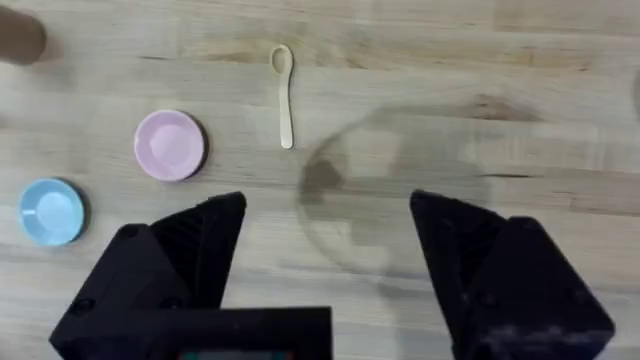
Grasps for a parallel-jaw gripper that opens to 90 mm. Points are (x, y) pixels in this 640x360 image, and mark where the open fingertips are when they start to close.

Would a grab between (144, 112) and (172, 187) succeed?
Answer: Yes

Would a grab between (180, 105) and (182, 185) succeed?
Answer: Yes

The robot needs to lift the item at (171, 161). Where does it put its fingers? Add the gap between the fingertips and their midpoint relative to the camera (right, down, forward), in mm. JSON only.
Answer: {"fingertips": [[171, 105], [174, 185]], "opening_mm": 90, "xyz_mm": [-169, -33, 410]}

